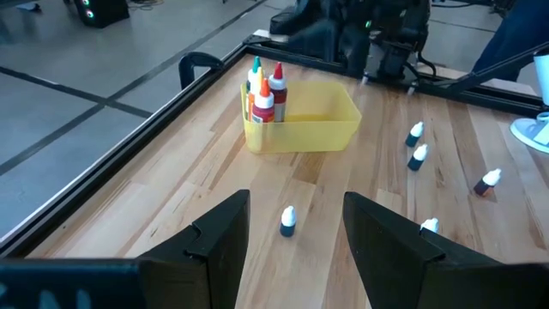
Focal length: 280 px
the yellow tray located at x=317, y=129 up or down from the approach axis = down
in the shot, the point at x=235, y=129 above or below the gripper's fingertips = above
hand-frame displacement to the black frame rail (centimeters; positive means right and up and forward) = (-28.1, -12.3, +18.4)
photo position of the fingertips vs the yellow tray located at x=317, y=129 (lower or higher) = lower
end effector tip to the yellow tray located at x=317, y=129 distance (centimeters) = 32.8
